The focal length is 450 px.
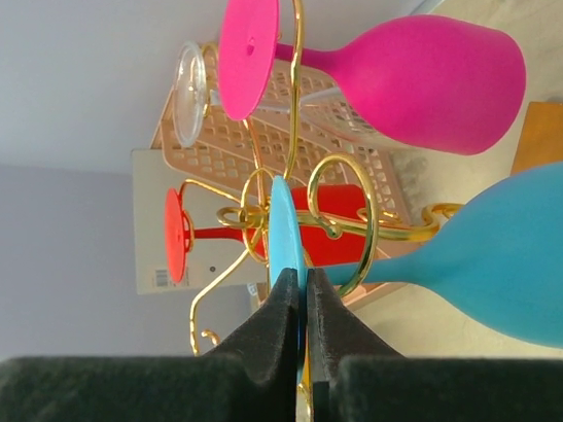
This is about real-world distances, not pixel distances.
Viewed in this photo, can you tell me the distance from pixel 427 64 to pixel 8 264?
35.34 inches

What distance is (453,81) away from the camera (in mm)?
254

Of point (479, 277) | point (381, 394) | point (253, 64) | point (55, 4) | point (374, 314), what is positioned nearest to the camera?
point (381, 394)

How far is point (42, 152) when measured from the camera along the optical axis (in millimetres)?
890

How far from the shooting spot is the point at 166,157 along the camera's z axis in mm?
684

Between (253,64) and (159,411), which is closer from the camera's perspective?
(159,411)

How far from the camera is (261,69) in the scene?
0.711ft

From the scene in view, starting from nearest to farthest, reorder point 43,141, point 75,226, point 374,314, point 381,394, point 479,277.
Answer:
point 381,394 < point 479,277 < point 374,314 < point 43,141 < point 75,226

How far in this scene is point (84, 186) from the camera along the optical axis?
990 mm

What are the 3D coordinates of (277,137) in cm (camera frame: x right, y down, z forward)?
(-0.5, -11.0, 67.7)

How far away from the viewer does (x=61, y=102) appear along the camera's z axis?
2.383 ft

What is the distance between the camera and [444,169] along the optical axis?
546 mm

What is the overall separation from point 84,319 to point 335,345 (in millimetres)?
941

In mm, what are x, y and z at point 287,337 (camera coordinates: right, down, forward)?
(1, 25, 88)

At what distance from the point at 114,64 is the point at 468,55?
530mm

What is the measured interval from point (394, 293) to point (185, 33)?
0.449 metres

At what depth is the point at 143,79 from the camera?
2.255ft

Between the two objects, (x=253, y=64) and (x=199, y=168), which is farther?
(x=199, y=168)

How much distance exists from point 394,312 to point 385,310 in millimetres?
20

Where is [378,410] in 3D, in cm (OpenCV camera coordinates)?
(0.7, 1.4, 3.1)

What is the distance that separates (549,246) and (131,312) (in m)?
0.924

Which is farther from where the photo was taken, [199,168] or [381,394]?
[199,168]

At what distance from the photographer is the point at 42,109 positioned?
744 mm
